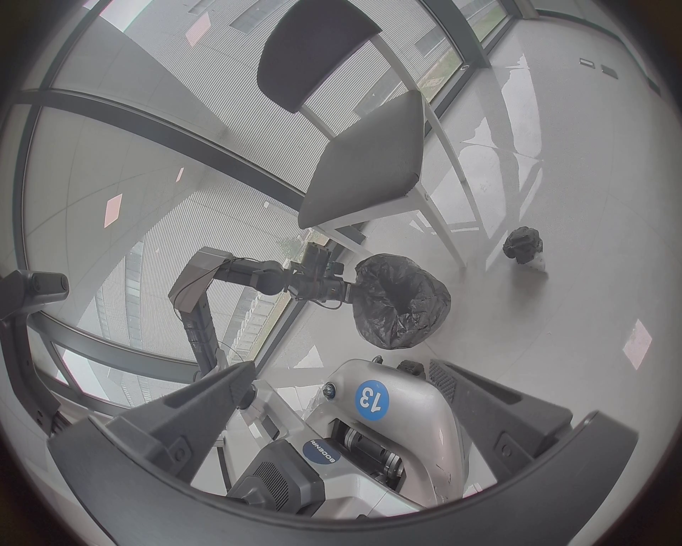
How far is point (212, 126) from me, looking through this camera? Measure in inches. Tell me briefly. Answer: 20.2 in or so.
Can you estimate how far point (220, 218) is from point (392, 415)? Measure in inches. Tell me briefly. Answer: 38.1 in or so.
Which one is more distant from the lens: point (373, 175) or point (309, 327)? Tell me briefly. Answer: Point (309, 327) is further away.
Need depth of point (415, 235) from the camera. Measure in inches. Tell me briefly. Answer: Roughly 28.2 in.
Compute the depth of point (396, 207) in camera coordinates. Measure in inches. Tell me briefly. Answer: I'd estimate 13.0 in.
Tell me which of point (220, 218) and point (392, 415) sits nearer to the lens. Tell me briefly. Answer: That would be point (392, 415).
